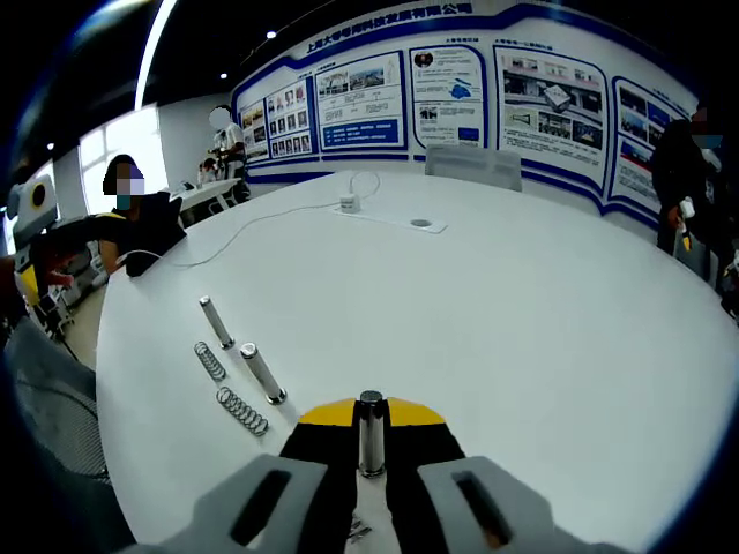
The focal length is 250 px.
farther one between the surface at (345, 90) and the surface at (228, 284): the surface at (345, 90)
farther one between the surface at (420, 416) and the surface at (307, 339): the surface at (307, 339)
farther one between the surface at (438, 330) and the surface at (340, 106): the surface at (340, 106)
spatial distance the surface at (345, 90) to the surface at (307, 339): 2798 mm
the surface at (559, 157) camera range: 1267 mm
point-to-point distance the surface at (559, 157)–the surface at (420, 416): 2118 mm
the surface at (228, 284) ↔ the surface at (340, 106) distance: 2710 mm
